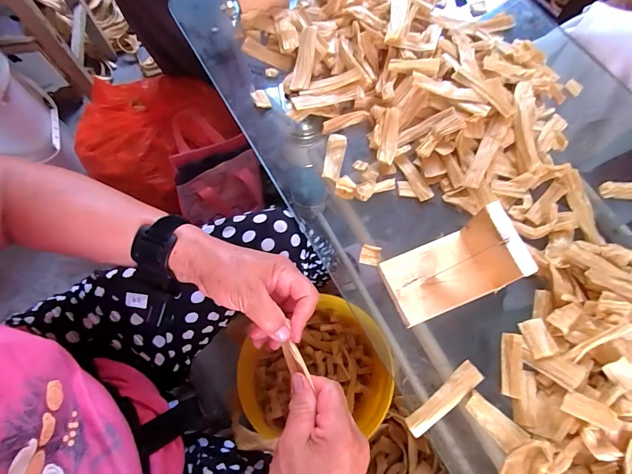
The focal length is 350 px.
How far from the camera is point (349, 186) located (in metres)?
0.436

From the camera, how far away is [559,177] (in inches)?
17.22

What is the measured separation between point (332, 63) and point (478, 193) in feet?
0.868

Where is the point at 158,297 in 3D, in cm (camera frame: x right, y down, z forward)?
(-14.2, 5.5, 31.6)

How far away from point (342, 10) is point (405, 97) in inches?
6.84

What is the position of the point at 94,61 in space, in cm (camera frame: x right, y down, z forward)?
(-66.1, -52.3, 104.8)

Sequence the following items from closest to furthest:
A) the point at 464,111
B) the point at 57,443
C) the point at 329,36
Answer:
the point at 57,443 → the point at 464,111 → the point at 329,36

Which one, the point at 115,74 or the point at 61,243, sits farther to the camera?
the point at 115,74

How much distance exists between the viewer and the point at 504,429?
35.1 centimetres

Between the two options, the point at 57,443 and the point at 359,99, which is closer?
the point at 57,443

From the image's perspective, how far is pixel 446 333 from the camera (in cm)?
77.5

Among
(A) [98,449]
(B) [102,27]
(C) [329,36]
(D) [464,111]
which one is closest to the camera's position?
(A) [98,449]

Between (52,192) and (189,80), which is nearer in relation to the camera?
(52,192)

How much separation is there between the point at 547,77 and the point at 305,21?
1.133 feet

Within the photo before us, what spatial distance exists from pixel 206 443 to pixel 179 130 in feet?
1.932

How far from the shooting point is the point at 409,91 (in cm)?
45.5

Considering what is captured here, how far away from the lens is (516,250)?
336 millimetres

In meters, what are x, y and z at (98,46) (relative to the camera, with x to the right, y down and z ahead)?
(-0.651, -0.571, 1.052)

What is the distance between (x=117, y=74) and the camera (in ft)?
3.534

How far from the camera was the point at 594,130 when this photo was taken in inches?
22.04

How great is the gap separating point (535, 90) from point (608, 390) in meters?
0.376

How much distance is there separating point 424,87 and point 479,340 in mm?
540

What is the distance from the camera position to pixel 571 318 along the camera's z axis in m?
0.361
